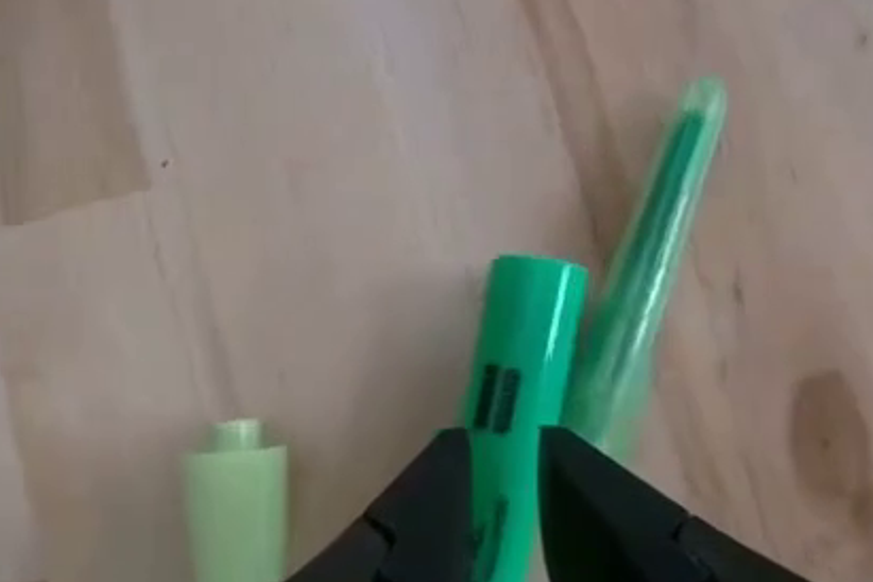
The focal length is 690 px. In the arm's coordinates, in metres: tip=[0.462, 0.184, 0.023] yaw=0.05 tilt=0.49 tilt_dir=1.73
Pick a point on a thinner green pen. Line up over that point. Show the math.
Thinner green pen: at (648, 232)
Where the gripper would land: (509, 450)
Offset right in the image: about 0.027 m
Offset up in the image: about 0.040 m
Image right, in the arm's axes = (cos(yaw), sin(yaw)) = (cos(0.05), sin(0.05)) = (0.999, 0.050)
Image up, in the arm's axes = (-sin(yaw), cos(yaw)) = (-0.050, 0.999)
Move = offset right * image right + offset up * image up = 0.027 * (0.999, 0.050) + 0.040 * (-0.050, 0.999) = (0.025, 0.041) m
Goal = tip + move = (0.462, 0.184) + (0.025, 0.041) = (0.487, 0.225) m
Length of the move = sqrt(0.025^2 + 0.041^2) = 0.048 m
Lined up to begin with (within 0.02 m)? 0.048 >= 0.02, so no
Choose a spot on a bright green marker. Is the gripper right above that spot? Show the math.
Bright green marker: at (500, 381)
Where the gripper would land: (509, 450)
Offset right in the image: about -0.001 m
Offset up in the image: about 0.011 m
Image right, in the arm's axes = (cos(yaw), sin(yaw)) = (cos(0.05), sin(0.05)) = (0.999, 0.050)
Image up, in the arm's axes = (-sin(yaw), cos(yaw)) = (-0.050, 0.999)
Move = offset right * image right + offset up * image up = -0.001 * (0.999, 0.050) + 0.011 * (-0.050, 0.999) = (-0.002, 0.011) m
Goal = tip + move = (0.462, 0.184) + (-0.002, 0.011) = (0.460, 0.195) m
Length of the move = sqrt((-0.002)^2 + 0.011^2) = 0.011 m
Lined up (within 0.02 m)? 0.011 < 0.02, so yes
